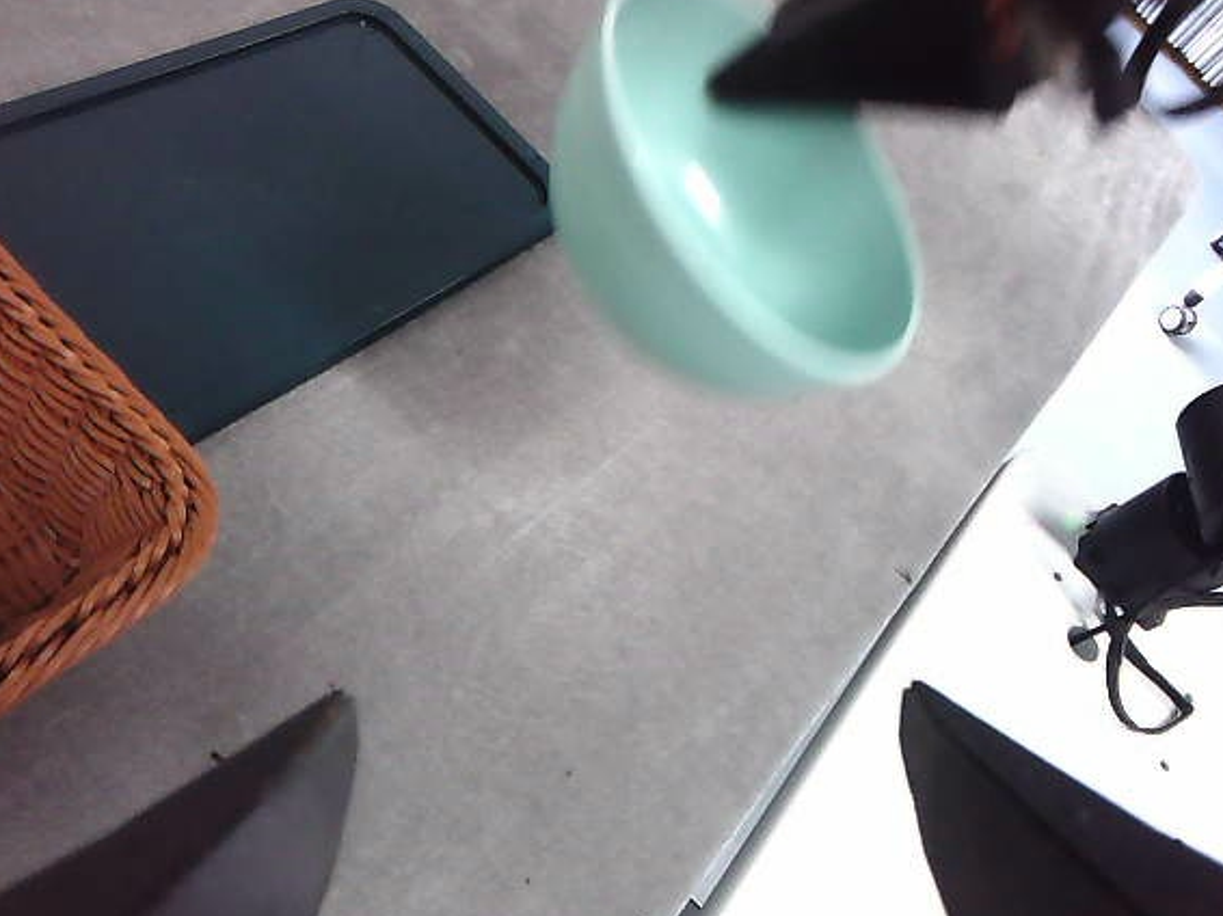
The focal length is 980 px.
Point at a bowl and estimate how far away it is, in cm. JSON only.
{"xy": [737, 234], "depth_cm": 37.1}
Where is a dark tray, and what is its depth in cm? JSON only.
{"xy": [238, 206], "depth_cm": 42.2}
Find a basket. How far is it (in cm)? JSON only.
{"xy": [70, 504], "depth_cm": 32.1}
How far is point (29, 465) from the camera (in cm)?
32.0
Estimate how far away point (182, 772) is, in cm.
31.6
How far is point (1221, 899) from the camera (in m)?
0.07
